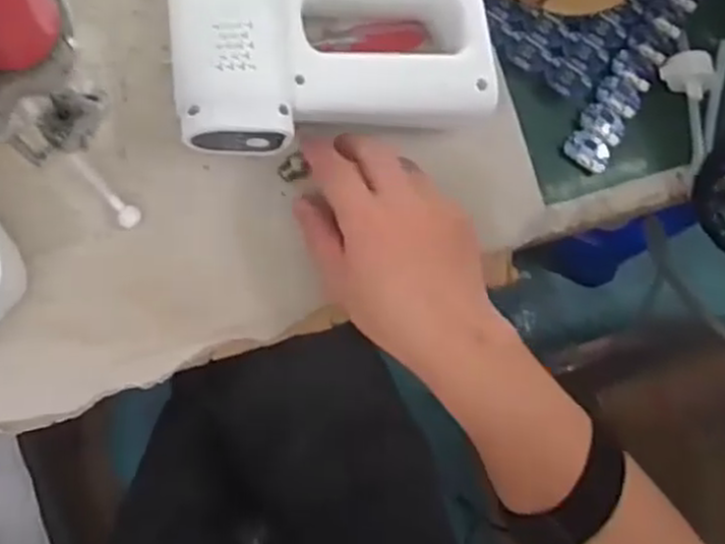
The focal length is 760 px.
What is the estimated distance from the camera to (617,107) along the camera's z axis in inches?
19.70

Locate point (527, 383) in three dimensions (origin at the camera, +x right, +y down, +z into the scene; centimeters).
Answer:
(8.3, 5.6, 40.7)

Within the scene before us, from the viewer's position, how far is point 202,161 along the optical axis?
18.03 inches

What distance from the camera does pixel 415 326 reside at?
15.98 inches

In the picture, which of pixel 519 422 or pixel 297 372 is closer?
pixel 519 422

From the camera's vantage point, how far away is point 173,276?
451mm

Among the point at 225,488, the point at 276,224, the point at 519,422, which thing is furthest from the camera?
the point at 225,488

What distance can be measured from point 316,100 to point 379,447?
11.58 inches

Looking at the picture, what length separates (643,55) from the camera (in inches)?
19.79

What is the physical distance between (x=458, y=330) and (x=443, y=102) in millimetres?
131

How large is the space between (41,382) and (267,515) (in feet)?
0.733

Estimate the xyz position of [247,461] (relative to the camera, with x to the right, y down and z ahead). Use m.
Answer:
(-0.089, 0.143, 0.589)

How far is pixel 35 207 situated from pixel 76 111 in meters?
0.114

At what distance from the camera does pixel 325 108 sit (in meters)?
0.427

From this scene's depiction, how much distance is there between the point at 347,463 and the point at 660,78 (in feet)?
1.157

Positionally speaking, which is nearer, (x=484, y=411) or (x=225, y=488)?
(x=484, y=411)

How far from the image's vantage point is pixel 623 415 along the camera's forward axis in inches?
28.35

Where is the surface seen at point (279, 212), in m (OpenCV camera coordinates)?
(-0.052, -0.037, 0.460)

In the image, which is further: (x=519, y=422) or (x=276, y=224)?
(x=276, y=224)

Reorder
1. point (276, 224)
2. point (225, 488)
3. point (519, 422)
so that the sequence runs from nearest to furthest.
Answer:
1. point (519, 422)
2. point (276, 224)
3. point (225, 488)

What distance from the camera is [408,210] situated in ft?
1.343

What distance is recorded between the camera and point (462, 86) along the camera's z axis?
43.2 cm

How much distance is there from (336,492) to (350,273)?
0.246 meters
